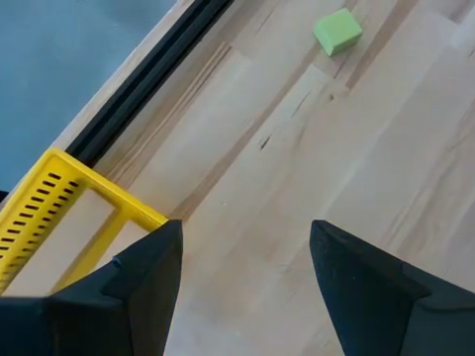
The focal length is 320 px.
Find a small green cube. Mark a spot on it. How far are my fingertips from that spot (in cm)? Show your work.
Where the fingertips would meet: pixel (252, 237), depth ≈ 11.0 cm
Small green cube: pixel (337, 31), depth ≈ 28.3 cm
Forward = object depth − fingertip depth = 28.3 − 11.0 = 17.3 cm
Right of the fingertips ≈ 9.2 cm
Down from the fingertips ≈ -15.3 cm
Total distance = √(forward² + right² + down²) = √(17.3² + 9.2² + (-15.3)²) = 24.9 cm
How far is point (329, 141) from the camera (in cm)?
28.1
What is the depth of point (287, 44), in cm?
29.9
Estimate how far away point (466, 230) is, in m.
0.26
